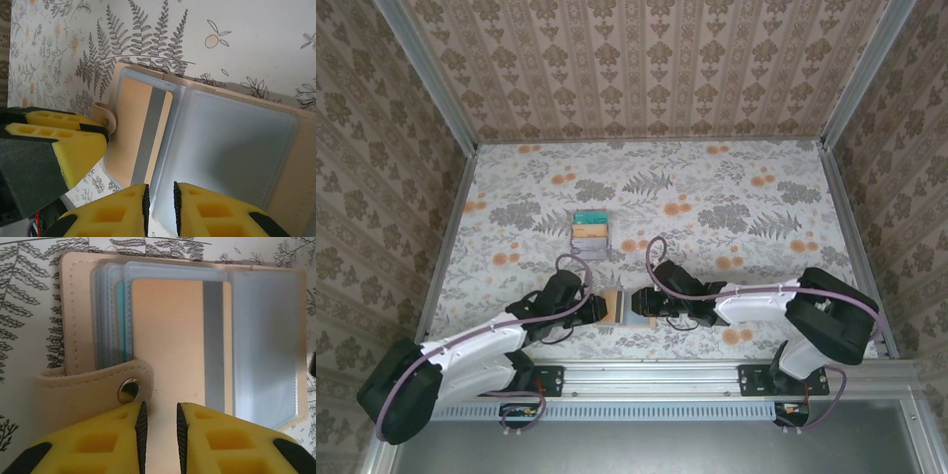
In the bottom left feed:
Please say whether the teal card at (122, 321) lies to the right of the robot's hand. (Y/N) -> N
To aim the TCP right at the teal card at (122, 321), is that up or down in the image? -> up
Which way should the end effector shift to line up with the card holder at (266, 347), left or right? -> right
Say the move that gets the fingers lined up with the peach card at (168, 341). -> right by 0.003 m, up by 0.018 m
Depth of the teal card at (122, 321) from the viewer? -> 0.095 m
